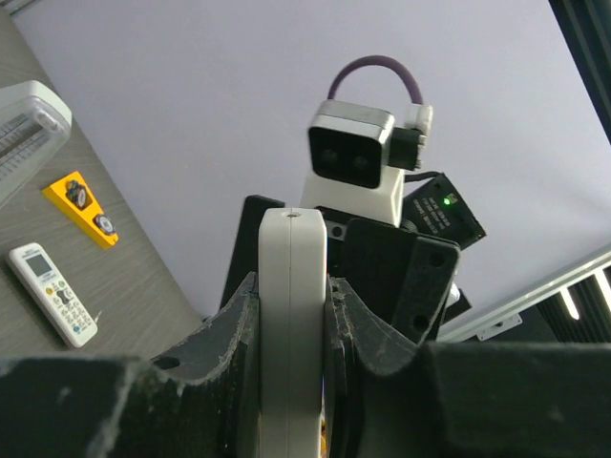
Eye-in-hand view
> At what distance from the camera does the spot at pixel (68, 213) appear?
0.606m.
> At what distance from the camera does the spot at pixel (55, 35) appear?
0.798m.
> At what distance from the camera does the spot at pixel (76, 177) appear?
0.657m.
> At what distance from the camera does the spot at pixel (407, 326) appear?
0.199m.
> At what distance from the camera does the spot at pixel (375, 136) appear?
0.204m.
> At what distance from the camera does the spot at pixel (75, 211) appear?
0.610m.
